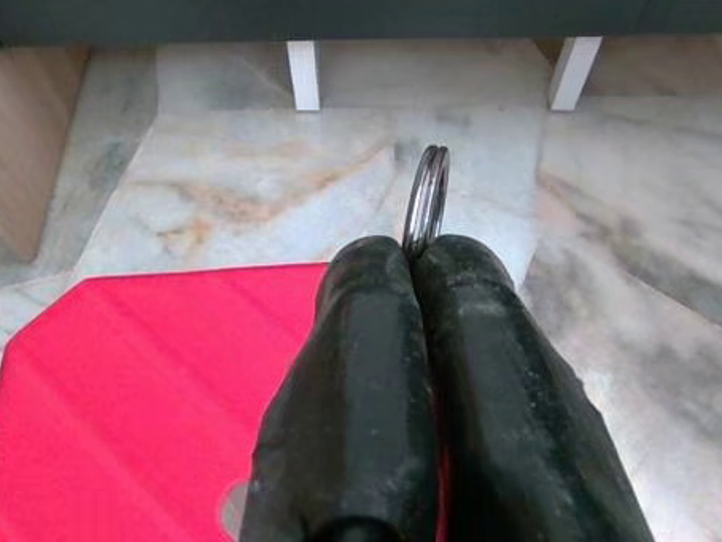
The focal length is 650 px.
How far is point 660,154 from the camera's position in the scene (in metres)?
0.963

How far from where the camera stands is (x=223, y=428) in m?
0.311

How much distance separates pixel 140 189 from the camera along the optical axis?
92.9 centimetres

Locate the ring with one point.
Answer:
(426, 197)

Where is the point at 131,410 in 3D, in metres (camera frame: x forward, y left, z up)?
(0.316, 0.113, -0.069)

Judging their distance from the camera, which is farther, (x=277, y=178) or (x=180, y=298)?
(x=277, y=178)

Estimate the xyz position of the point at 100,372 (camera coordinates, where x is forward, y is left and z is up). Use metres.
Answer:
(0.326, 0.133, -0.052)

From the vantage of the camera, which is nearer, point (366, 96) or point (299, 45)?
point (299, 45)

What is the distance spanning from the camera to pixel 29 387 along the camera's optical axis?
1.061 ft

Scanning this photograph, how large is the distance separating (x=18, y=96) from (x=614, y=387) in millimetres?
848

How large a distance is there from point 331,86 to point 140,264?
16.54 inches

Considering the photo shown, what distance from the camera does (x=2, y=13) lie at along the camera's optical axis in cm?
71.6

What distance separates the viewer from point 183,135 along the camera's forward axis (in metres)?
0.981

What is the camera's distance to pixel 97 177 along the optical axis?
94.2 centimetres

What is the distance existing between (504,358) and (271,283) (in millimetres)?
298

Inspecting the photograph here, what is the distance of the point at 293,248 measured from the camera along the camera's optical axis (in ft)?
2.895

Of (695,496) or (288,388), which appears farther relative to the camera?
(695,496)

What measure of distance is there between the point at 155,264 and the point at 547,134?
61.8 cm
